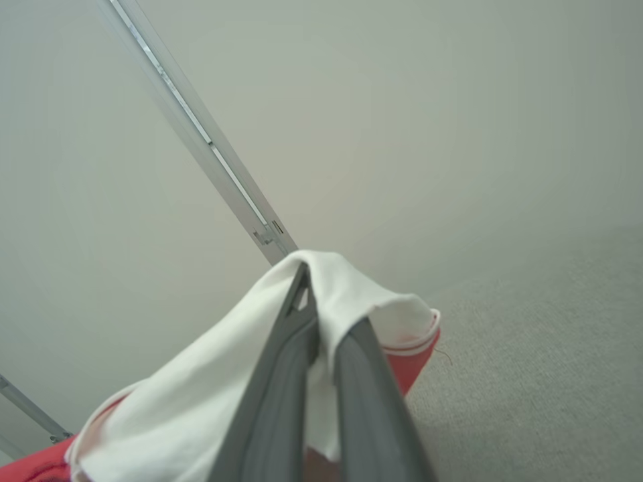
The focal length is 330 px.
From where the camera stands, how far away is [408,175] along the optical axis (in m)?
0.664

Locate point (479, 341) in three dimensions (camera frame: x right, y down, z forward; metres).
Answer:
(0.164, 0.105, 0.348)

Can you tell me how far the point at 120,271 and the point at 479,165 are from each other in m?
0.829

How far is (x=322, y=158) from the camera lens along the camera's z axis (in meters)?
0.657

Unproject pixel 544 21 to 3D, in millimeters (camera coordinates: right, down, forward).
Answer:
(378, -374, 550)

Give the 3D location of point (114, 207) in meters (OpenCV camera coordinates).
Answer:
(-0.459, -0.073, 0.706)

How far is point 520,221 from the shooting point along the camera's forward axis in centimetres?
69.2

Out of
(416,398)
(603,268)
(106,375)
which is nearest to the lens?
(416,398)

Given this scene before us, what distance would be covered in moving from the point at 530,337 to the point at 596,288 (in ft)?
0.299

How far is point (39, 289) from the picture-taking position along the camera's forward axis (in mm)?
799

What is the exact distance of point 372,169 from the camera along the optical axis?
2.171ft

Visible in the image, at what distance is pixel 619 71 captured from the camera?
0.572m

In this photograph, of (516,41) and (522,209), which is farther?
(522,209)

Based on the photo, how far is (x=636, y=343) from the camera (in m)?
0.269

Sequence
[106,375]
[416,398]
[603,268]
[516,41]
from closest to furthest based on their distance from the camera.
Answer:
1. [416,398]
2. [603,268]
3. [516,41]
4. [106,375]

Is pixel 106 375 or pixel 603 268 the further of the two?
pixel 106 375

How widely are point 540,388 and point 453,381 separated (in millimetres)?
71

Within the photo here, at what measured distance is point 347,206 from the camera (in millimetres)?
694

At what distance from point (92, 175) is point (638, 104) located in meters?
1.079

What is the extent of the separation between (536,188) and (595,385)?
1.665 feet

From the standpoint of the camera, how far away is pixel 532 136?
62.5 cm

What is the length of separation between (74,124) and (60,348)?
2.059 ft
